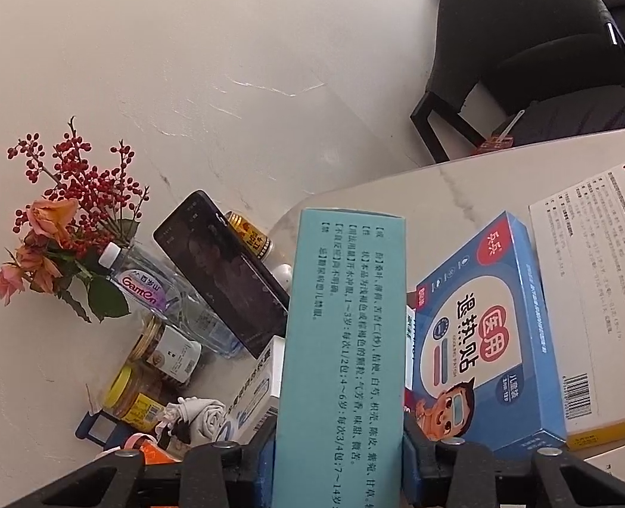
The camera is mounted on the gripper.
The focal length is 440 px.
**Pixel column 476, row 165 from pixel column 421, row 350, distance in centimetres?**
about 24.4 centimetres

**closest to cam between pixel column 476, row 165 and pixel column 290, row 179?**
pixel column 476, row 165

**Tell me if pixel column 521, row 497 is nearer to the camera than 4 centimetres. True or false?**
false

